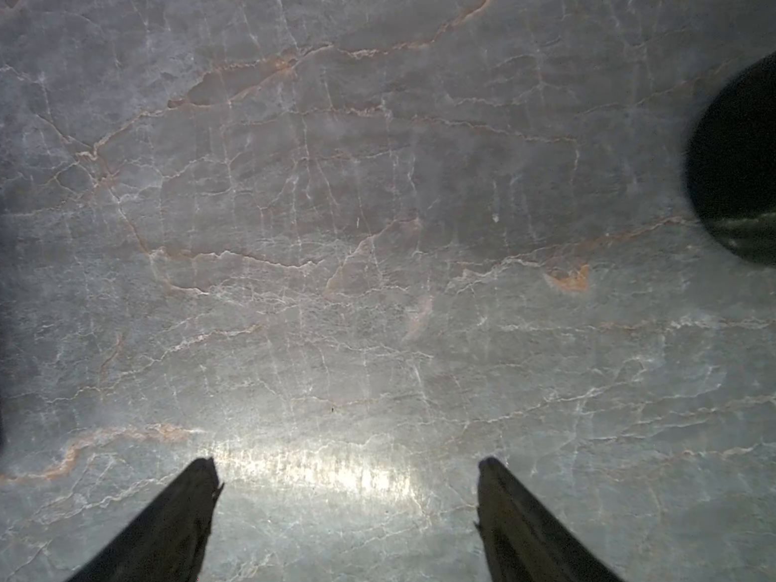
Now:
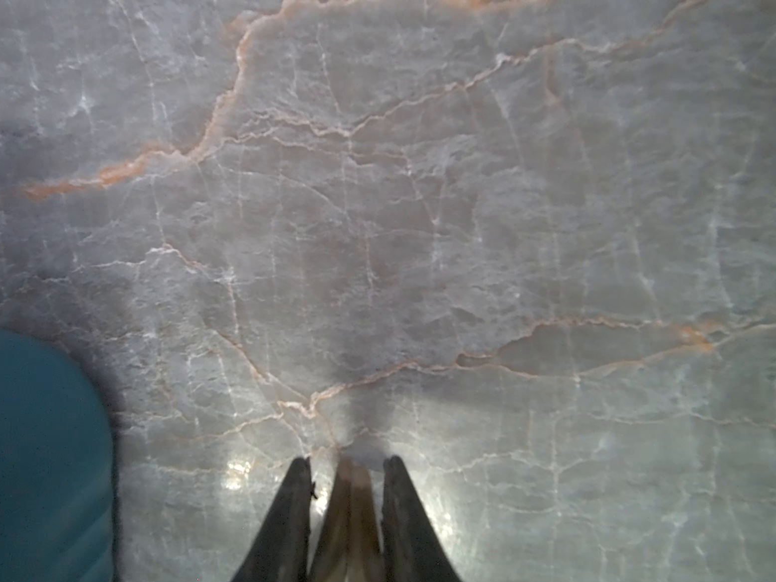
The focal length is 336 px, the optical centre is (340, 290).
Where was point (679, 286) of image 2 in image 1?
[268, 35]
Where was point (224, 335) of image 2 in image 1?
[42, 115]
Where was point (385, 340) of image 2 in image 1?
[128, 99]
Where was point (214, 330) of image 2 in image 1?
[36, 114]
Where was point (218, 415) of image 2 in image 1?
[43, 170]
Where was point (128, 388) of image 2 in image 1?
out of view
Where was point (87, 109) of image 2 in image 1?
out of view
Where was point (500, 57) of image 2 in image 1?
out of view
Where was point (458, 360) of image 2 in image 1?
[167, 103]
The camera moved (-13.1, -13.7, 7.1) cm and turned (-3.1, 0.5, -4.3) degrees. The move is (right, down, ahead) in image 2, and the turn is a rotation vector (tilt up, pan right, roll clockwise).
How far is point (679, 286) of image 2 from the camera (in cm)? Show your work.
Match in image 1: (268, 35)
Lens distortion: small, but non-square pixels can throw off triangulation
Depth ≈ 10.0 cm
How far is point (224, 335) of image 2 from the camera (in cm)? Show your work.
Match in image 1: (42, 115)
Lens distortion: small, but non-square pixels can throw off triangulation
Depth ≈ 12.4 cm
